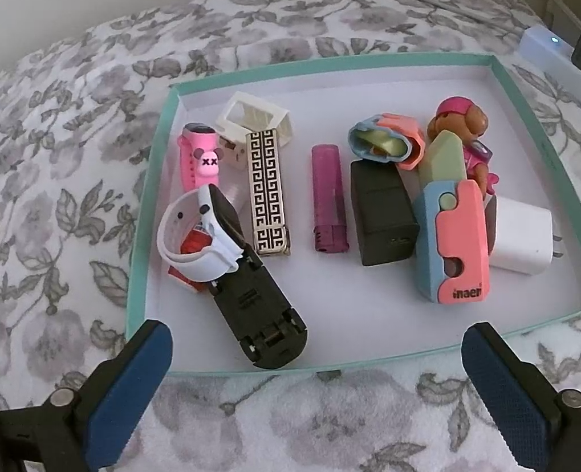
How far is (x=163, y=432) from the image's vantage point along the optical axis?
0.591ft

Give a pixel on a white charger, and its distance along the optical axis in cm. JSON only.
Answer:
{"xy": [522, 235], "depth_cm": 17.3}

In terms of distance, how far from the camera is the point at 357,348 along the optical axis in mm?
188

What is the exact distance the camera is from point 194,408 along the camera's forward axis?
0.609ft

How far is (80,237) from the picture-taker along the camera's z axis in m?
0.254

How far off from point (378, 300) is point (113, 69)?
396 mm

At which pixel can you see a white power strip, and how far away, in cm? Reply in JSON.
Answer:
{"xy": [565, 64], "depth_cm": 24.2}

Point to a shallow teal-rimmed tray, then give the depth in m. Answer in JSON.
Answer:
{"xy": [534, 170], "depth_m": 0.219}

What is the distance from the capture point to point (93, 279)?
0.770 feet

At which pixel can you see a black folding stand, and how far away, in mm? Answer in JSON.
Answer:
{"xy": [260, 312], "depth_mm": 180}

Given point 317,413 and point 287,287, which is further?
point 287,287

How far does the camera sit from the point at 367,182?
0.188 m

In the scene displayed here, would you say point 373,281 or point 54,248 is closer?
point 373,281

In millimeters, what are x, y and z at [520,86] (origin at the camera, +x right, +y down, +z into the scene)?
(221, -143, 263)

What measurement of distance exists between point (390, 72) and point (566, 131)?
0.570 ft

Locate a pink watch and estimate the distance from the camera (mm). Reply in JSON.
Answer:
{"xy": [200, 161], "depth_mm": 204}

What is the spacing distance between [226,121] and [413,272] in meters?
0.168

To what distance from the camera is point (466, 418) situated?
16.0cm

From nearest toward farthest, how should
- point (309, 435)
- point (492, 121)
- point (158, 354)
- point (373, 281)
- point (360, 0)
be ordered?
point (158, 354) < point (309, 435) < point (373, 281) < point (492, 121) < point (360, 0)

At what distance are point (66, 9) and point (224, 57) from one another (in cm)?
42.0

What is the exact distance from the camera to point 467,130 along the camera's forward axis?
0.207 metres

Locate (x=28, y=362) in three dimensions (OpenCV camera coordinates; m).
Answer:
(-0.211, 0.102, 0.209)

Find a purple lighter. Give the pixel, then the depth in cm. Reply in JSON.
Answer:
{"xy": [329, 198], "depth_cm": 22.0}
